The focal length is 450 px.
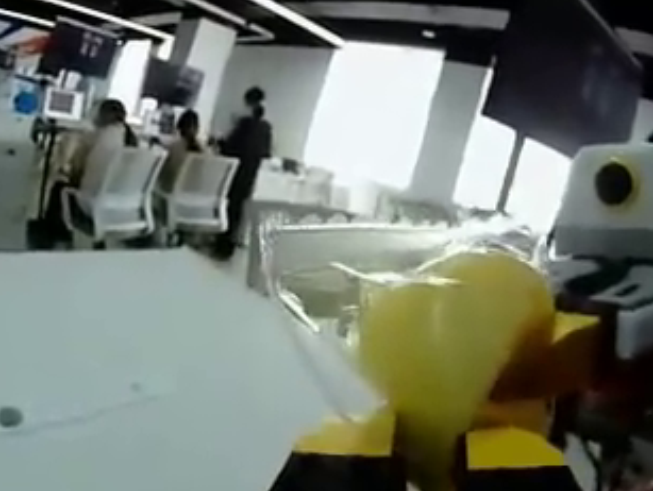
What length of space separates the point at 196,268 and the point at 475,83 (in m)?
3.351

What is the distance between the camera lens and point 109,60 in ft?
8.964

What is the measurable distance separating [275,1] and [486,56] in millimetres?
2032

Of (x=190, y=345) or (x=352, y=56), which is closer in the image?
(x=190, y=345)

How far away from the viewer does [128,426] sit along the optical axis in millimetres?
491

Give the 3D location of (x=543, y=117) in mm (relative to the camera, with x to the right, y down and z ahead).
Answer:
(398, -236, 740)

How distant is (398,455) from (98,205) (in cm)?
247.8

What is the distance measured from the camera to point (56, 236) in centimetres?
246.1

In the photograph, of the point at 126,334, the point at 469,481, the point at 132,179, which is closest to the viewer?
the point at 469,481

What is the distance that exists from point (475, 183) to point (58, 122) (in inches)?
130.01

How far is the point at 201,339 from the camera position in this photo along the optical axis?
754mm

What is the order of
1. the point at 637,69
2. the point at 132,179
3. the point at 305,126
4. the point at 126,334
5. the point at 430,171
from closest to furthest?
the point at 126,334
the point at 637,69
the point at 132,179
the point at 430,171
the point at 305,126

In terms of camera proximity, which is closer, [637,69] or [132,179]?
[637,69]

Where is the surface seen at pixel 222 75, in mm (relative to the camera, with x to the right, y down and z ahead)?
(-1300, -1930, 4946)

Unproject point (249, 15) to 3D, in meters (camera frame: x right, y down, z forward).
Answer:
(-0.955, -2.457, 4.462)

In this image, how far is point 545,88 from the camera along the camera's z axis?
0.716 metres

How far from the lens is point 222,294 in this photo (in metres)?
0.967

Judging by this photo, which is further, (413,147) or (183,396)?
(413,147)

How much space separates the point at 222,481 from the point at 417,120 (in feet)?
12.661

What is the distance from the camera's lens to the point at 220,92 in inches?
198.91

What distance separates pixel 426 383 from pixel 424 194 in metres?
3.922

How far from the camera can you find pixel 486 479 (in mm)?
76

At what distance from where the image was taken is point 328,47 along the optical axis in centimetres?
435.1
